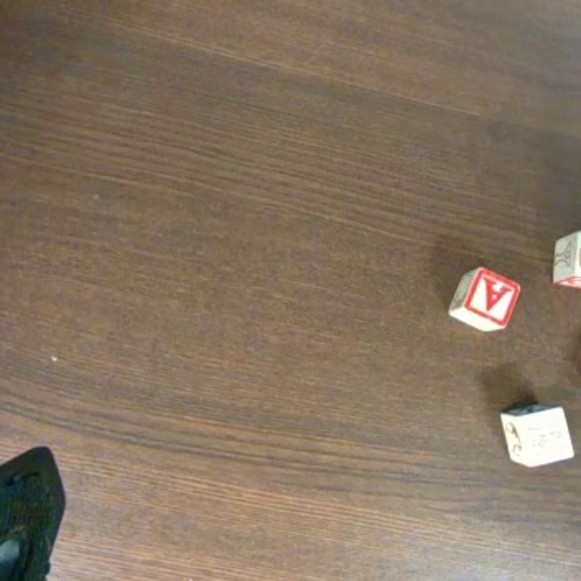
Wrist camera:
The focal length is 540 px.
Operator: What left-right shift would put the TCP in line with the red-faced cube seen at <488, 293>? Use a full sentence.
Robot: The lateral move that lines the hand up with the red-faced cube seen at <488, 293> is 10.1 centimeters to the right.
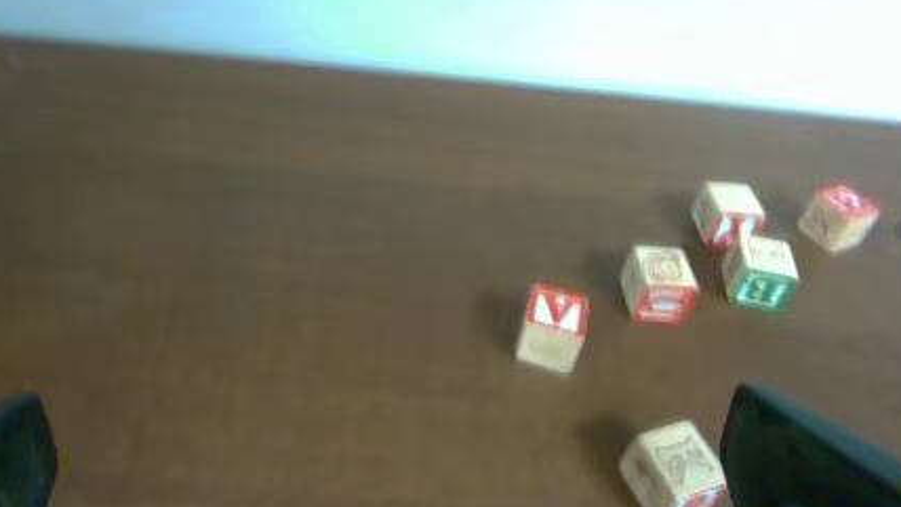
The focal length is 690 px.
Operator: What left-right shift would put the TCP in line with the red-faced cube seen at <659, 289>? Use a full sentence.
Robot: The lateral move that lines the hand up with the red-faced cube seen at <659, 289> is 14.9 centimeters to the right.
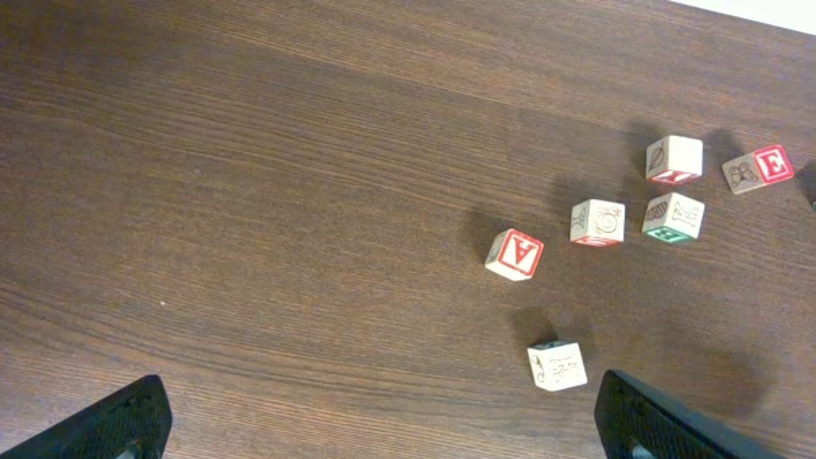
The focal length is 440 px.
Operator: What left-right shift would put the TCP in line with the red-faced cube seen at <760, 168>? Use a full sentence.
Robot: The lateral move that lines the hand up with the red-faced cube seen at <760, 168> is 32.0 centimeters to the right.
